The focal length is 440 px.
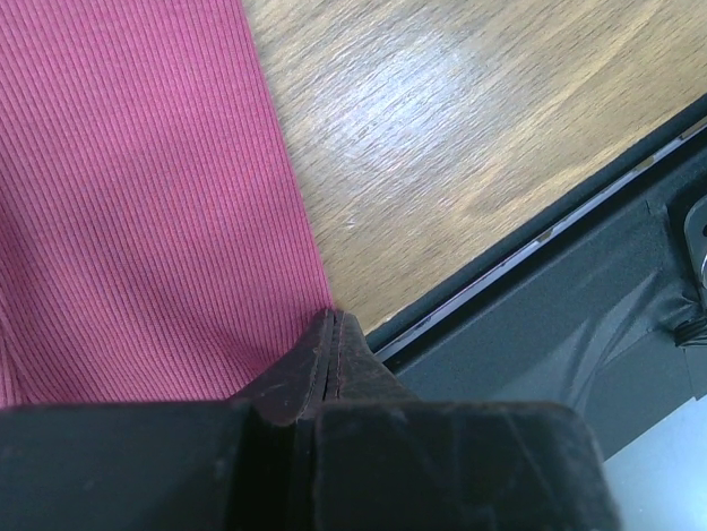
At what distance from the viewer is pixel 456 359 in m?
0.172

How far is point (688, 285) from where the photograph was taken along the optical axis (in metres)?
0.191

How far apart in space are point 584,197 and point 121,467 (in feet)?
0.569

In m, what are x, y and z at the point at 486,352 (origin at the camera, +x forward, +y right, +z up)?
(0.176, 0.053, -0.035)

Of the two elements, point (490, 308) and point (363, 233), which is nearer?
point (363, 233)

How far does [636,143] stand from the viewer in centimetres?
15.8

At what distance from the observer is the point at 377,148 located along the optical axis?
0.135 meters

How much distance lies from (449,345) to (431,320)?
0.012 m

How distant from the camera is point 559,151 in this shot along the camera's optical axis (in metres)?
0.151

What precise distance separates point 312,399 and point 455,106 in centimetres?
10.1

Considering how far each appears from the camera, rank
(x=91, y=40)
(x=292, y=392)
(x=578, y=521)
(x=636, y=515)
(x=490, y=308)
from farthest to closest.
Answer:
(x=636, y=515)
(x=490, y=308)
(x=91, y=40)
(x=292, y=392)
(x=578, y=521)

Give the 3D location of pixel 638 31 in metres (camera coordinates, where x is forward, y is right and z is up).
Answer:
(0.143, 0.092, 0.076)

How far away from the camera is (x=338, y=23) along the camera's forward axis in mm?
119

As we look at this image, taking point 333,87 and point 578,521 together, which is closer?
point 578,521

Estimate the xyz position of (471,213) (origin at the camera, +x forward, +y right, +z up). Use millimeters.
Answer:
(151, 40, 18)

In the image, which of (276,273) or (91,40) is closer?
(91,40)

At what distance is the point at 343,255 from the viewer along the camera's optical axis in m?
0.145

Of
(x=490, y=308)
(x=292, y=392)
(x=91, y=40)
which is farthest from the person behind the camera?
(x=490, y=308)

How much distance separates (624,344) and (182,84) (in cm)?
20.1

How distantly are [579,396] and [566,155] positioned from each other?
0.111 metres

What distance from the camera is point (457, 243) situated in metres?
0.154

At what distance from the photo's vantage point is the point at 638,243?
6.99 inches

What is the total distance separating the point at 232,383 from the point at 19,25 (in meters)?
0.110
